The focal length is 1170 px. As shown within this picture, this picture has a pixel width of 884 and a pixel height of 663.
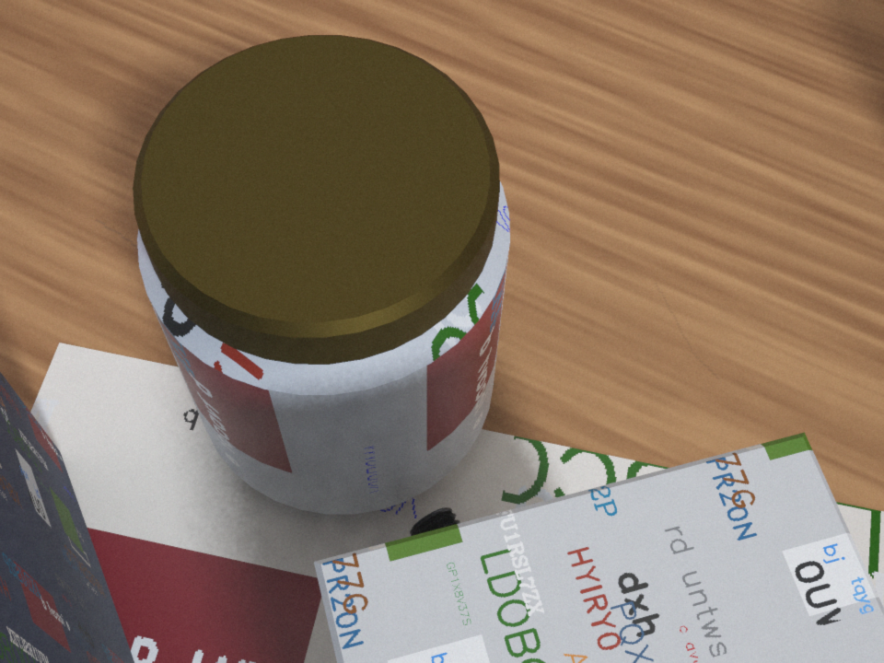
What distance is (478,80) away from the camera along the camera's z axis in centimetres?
35.7

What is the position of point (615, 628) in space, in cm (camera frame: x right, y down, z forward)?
(2.1, 3.6, 14.1)

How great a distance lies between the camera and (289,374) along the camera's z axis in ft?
0.730

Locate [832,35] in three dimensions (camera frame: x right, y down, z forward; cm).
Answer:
(12.2, -9.2, 36.6)

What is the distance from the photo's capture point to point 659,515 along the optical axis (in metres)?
0.148

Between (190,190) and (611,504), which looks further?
(190,190)

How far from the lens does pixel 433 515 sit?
273mm

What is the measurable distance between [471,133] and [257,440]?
0.081 meters

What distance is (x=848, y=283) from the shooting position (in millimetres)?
325

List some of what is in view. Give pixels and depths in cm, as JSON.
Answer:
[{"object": "jar", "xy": [328, 266], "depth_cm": 21.3}]

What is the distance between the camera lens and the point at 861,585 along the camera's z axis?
0.472 feet

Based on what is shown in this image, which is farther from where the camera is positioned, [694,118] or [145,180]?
[694,118]

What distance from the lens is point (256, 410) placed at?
23.6 cm

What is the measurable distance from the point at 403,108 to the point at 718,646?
128 mm

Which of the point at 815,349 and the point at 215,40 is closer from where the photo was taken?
the point at 815,349

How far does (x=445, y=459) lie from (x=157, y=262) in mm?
94

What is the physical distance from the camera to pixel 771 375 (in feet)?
1.023

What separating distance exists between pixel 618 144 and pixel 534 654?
231mm
